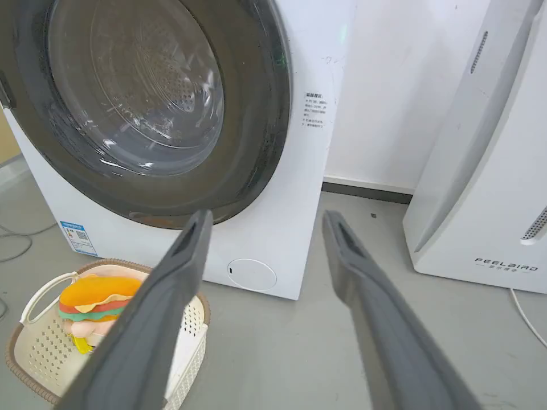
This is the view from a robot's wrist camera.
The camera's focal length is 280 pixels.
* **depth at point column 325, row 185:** 103.9 cm
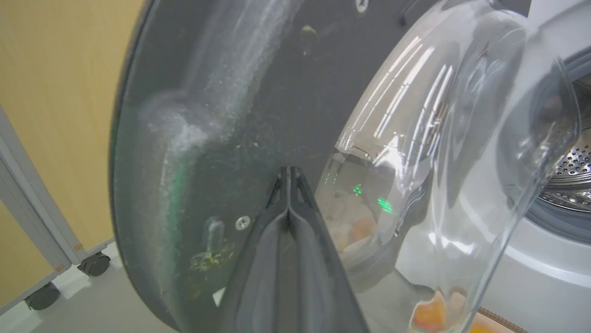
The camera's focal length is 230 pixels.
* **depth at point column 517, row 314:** 46.4 cm
